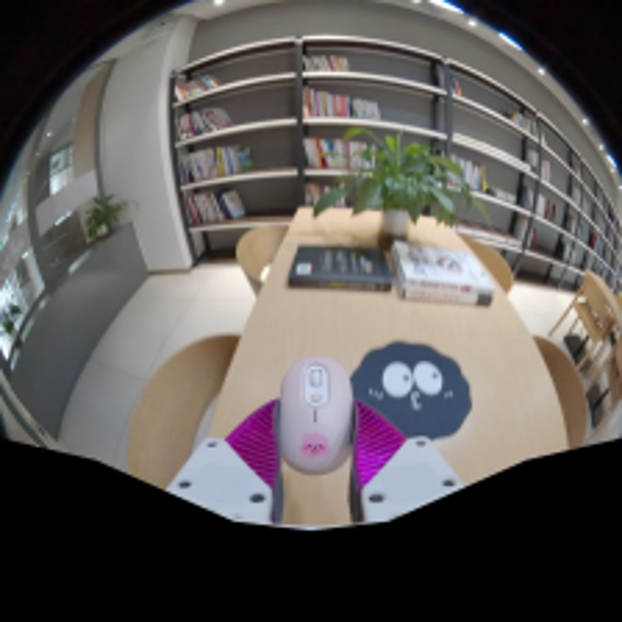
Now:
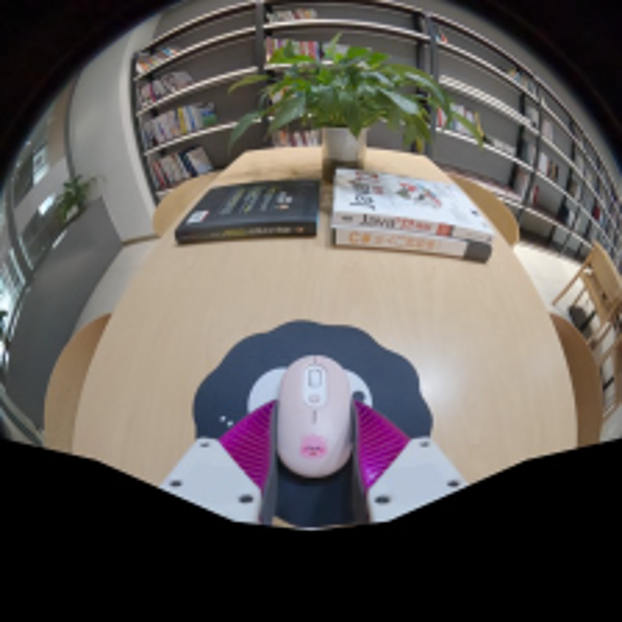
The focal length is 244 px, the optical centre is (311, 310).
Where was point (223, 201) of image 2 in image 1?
[319, 259]
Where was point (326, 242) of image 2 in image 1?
[398, 296]
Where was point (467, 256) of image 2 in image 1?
[477, 304]
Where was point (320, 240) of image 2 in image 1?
[394, 294]
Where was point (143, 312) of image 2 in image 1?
[280, 334]
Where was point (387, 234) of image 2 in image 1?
[433, 292]
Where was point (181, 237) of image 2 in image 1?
[294, 284]
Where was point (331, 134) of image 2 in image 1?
[390, 215]
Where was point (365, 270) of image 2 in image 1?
[423, 314]
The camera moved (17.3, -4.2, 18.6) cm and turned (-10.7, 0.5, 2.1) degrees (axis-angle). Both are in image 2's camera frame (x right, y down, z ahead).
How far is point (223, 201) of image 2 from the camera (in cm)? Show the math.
Match in image 1: (319, 259)
Lens distortion: too large to triangulate
Depth ≈ 40.6 cm
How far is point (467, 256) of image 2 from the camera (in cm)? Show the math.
Match in image 1: (477, 304)
Lens distortion: too large to triangulate
Depth ≈ 32.3 cm
